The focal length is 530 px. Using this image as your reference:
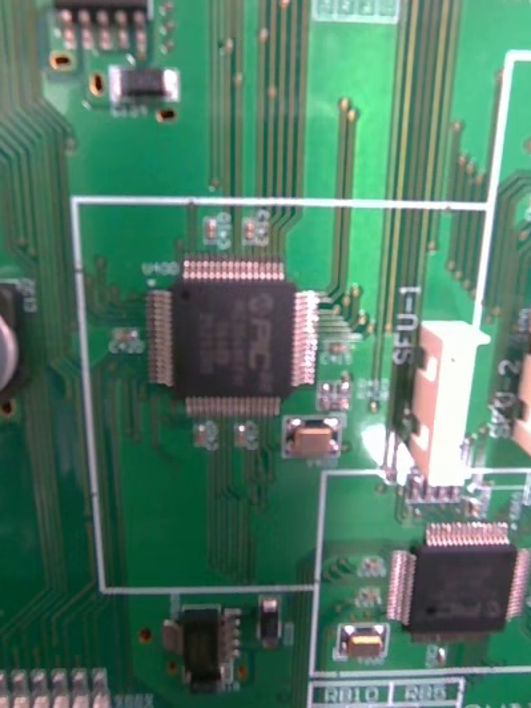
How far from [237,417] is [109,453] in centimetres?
1.2

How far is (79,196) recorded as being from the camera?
0.04 metres

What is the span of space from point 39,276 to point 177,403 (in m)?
0.01

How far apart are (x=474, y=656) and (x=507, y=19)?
0.06 meters

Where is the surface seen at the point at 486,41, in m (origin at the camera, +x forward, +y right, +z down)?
(0.038, 0.016, -0.023)

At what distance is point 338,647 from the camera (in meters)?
0.05

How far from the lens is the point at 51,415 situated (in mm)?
45

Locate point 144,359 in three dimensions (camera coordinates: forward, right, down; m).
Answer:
(0.044, -0.010, 0.000)

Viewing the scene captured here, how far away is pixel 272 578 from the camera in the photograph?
51 mm

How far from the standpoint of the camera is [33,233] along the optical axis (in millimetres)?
40

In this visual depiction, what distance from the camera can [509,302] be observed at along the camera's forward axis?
0.04 m

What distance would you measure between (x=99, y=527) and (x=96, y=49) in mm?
40

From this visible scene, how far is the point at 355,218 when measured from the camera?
41mm

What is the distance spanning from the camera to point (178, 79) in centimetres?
3.8

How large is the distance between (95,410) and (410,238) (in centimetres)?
3.0

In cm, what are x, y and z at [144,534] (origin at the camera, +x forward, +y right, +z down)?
(4.9, -1.1, 1.7)

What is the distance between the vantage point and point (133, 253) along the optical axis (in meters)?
0.04
